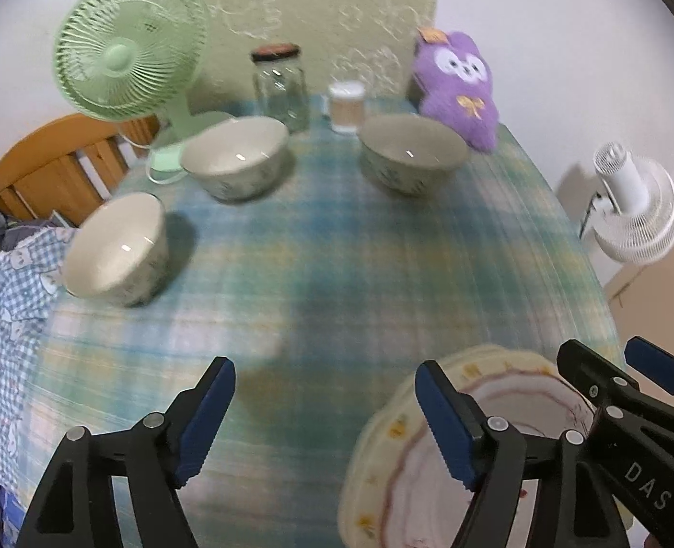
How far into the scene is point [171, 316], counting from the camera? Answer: 24.6 centimeters
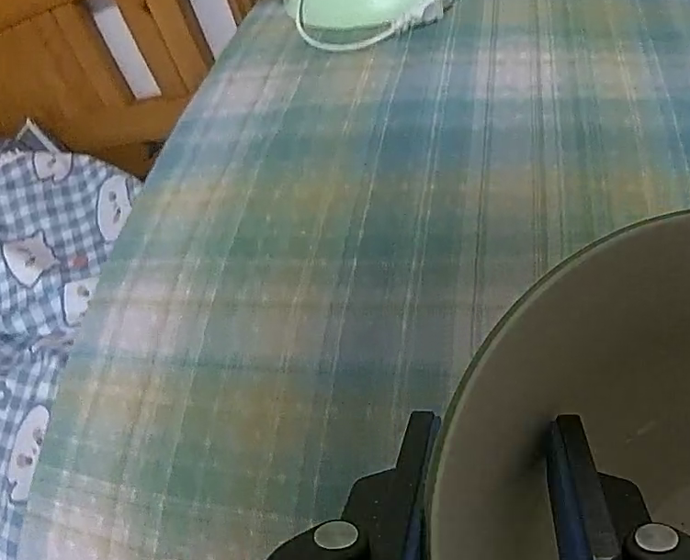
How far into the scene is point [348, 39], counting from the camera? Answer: 40.4 centimeters
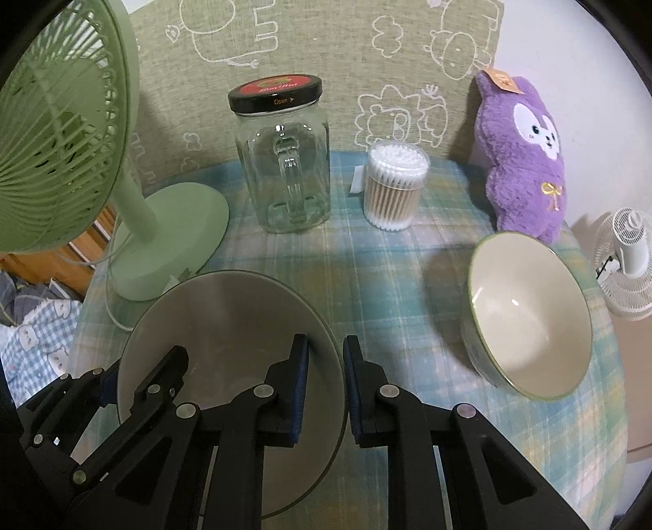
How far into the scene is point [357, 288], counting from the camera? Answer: 20.9 centimeters
